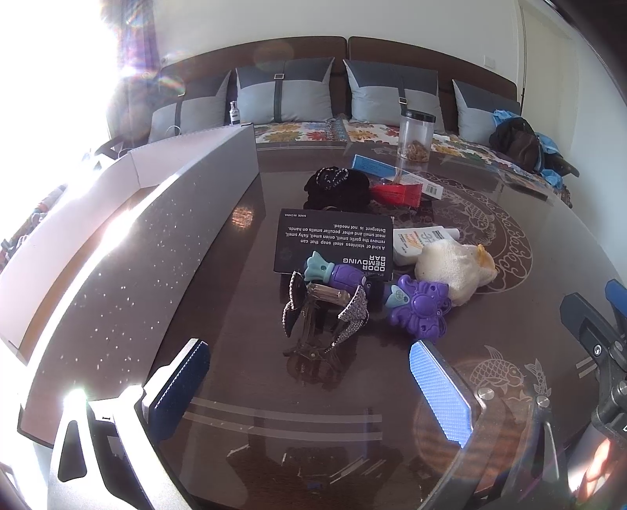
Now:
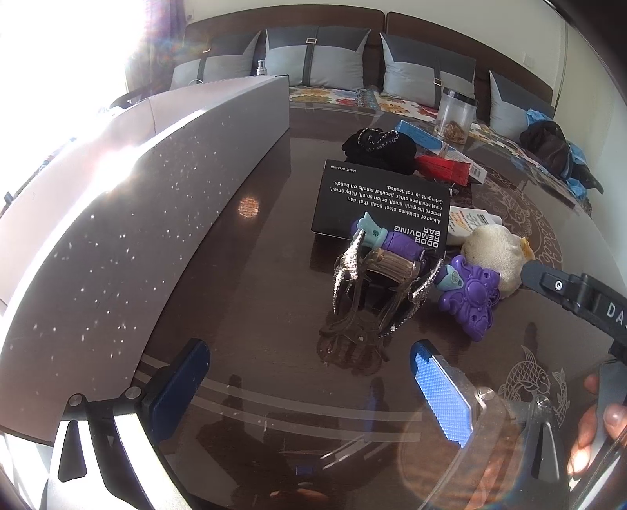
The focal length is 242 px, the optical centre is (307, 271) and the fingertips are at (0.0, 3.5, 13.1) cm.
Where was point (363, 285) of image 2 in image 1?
[314, 312]
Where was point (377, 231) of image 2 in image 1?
[325, 266]
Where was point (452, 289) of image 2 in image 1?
[398, 306]
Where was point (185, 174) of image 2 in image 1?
[167, 233]
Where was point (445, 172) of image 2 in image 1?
[398, 197]
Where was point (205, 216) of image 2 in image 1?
[188, 265]
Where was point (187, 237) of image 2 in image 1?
[175, 285]
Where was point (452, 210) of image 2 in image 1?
[406, 233]
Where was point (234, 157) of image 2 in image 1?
[209, 210]
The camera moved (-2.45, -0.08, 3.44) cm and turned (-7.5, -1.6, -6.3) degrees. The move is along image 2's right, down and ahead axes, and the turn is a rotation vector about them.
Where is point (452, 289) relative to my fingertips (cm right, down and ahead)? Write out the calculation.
Same point in image 1: (398, 306)
Lens distortion: too large to triangulate
Estimated depth ~ 14.2 cm
Right of the camera ~ 9.8 cm
Down from the camera ~ 1.2 cm
From the fingertips = (right, down, depth) - fingertips = (9.8, 1.2, 14.2) - (0.0, 3.5, 13.1) = (9.8, -2.3, 1.1) cm
Between the fingers? no
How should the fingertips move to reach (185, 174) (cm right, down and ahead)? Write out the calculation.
Same point in image 1: (167, 233)
Lens distortion: too large to triangulate
Estimated depth ~ 14.9 cm
Right of the camera ~ -8.8 cm
Down from the camera ~ -7.0 cm
From the fingertips = (right, down, depth) - fingertips = (-8.8, -7.0, 14.9) - (0.0, 3.5, 13.1) = (-8.8, -10.5, 1.8) cm
Between the fingers? no
